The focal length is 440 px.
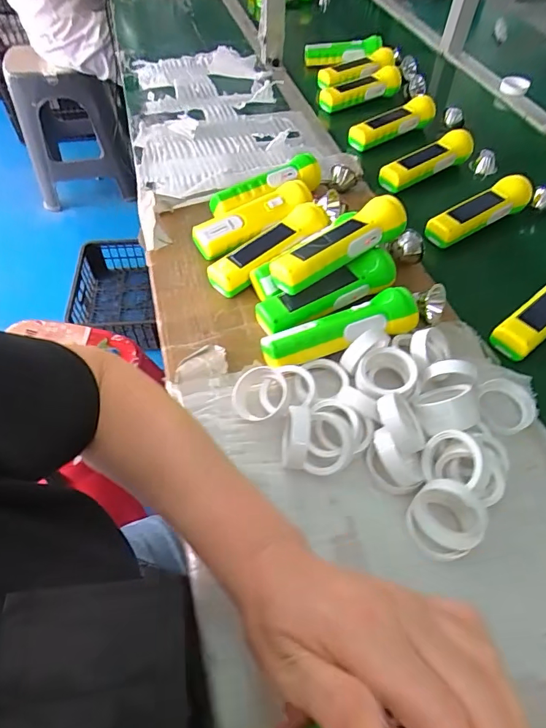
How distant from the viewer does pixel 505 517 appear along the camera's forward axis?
1.167 feet

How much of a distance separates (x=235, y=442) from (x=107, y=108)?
1.50 metres

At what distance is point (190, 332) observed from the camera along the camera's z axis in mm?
481

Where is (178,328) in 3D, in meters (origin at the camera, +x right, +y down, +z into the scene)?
(-0.104, -0.039, 0.485)

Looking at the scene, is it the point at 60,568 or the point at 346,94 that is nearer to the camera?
the point at 60,568

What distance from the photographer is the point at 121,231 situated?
188.5cm

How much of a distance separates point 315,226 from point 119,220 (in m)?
1.56

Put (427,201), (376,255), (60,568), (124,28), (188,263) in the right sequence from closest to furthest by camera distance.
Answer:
(60,568) → (376,255) → (188,263) → (427,201) → (124,28)

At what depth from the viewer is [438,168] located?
0.60 m

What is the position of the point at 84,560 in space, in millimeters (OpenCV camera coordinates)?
(-90, 94, 210)

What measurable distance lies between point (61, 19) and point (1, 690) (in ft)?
4.62

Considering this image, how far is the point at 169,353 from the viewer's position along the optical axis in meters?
0.47

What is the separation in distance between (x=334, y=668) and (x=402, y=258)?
429 millimetres

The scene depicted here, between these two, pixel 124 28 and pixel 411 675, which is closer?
pixel 411 675

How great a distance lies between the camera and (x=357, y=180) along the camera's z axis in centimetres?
60.3

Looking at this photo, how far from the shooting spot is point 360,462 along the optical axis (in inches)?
15.18

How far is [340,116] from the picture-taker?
29.07 inches

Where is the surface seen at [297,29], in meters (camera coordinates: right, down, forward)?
(0.056, -0.749, 0.984)

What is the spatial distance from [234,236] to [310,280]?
0.436 feet

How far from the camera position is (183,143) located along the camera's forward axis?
27.64 inches

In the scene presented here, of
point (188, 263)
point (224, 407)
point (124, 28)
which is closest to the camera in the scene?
point (224, 407)

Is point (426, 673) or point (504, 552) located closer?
point (426, 673)

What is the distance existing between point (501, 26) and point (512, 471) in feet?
2.99
